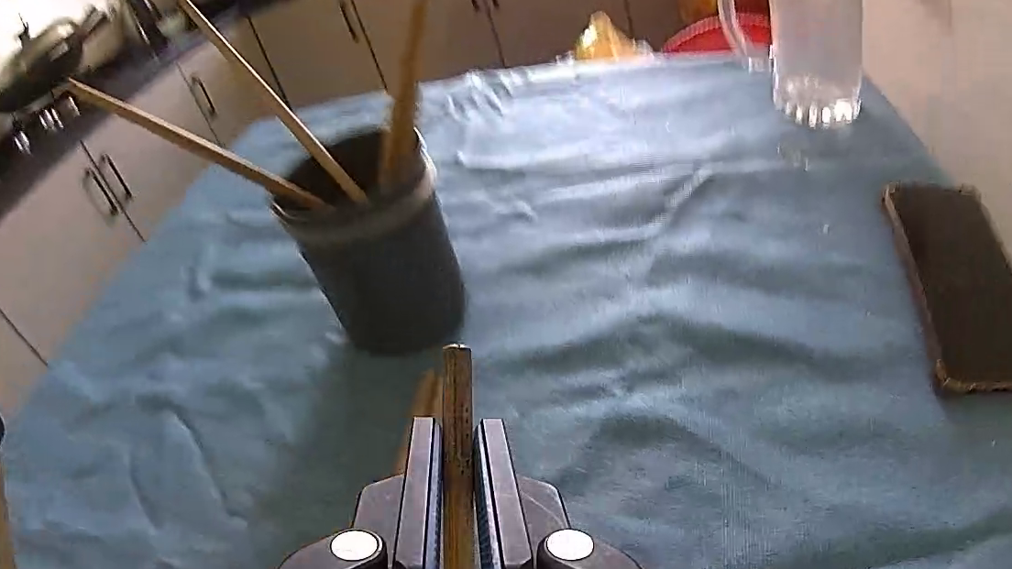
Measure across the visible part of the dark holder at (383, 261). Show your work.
True size: about 12.4 cm
Edges: (332, 144), (429, 347)
Size in the image = sqrt((429 - 332)^2 + (347 - 144)^2) = 225 px
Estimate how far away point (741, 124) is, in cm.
38.5
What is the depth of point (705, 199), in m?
0.333
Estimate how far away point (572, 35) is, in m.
1.366
